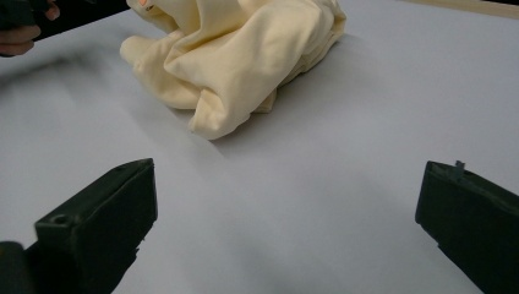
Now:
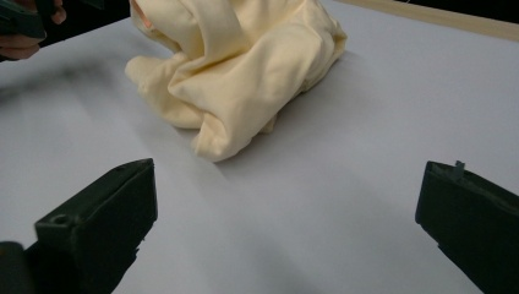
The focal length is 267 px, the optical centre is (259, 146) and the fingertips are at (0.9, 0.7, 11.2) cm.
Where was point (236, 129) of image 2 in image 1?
[235, 102]
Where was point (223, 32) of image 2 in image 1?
[219, 3]
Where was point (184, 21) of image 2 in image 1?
out of view
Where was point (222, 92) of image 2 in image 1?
[219, 64]
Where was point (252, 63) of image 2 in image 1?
[250, 34]
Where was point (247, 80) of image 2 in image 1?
[245, 51]
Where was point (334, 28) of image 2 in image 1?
[333, 7]
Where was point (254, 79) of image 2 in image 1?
[251, 51]
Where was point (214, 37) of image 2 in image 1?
[210, 7]
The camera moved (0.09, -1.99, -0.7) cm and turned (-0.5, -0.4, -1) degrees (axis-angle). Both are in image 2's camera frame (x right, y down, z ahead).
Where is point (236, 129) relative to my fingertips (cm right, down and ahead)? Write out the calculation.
In image 1: (235, 102)
Lens distortion: small
Without the rotation = (235, 102) rotated by (0.5, 0.4, 1) degrees = (238, 99)
Disparity in y = 99 - 129 = -30 px
Pixels from centre = 99 - 146 = -47 px
Depth = (focal length * move down - pixels from centre * move ahead) / disparity = (267 * (-1.99) - (-47) * (-0.7)) / (-30) = (-531.33 - 32.9) / (-30) = -564.23 / (-30) = 18.8 cm
Right of the camera = (x - centre x) * depth / focal length = (236 - 259) * 18.8 / 267 = -1.6 cm
Down from the camera = (y - centre y) * depth / focal length = (129 - 146) * 18.8 / 267 = -1.2 cm
From the fingertips = (right, down, depth) - fingertips = (-1.6, -1.2, 18.8) - (0.9, 0.7, 11.2) = (-2.5, -1.9, 7.6) cm
Is that point where the fingertips would close? no
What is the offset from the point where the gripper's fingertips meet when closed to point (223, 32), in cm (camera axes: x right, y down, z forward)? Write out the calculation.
In image 1: (219, 3)
Lens distortion: small
Without the rotation = (219, 3) rotated by (0.5, 0.4, 1) degrees = (223, -1)
Disparity in y = -1 - 32 = -33 px
Pixels from centre = -1 - 146 = -147 px
Depth = (focal length * move down - pixels from centre * move ahead) / disparity = (267 * (-1.99) - (-147) * (-0.7)) / (-33) = (-531.33 - 102.9) / (-33) = -634.23 / (-33) = 19.2 cm
Right of the camera = (x - centre x) * depth / focal length = (223 - 259) * 19.2 / 267 = -2.6 cm
Down from the camera = (y - centre y) * depth / focal length = (32 - 146) * 19.2 / 267 = -8.2 cm
From the fingertips = (right, down, depth) - fingertips = (-2.6, -8.2, 19.2) - (0.9, 0.7, 11.2) = (-3.5, -8.9, 8.0) cm
Is that point where the fingertips would close? no
